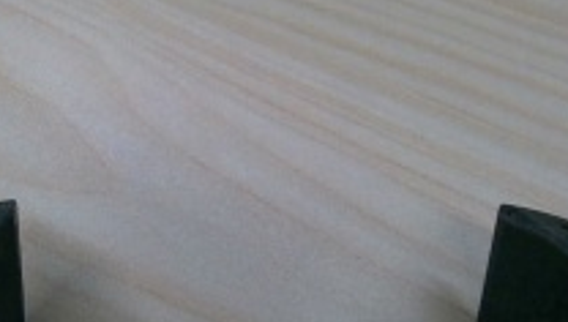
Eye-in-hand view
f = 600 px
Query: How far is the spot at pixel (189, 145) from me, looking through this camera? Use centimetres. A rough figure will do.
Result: 12 centimeters
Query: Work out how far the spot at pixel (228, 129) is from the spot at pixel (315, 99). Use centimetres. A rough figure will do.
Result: 2 centimeters
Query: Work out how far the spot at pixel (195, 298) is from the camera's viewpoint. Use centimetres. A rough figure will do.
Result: 10 centimeters
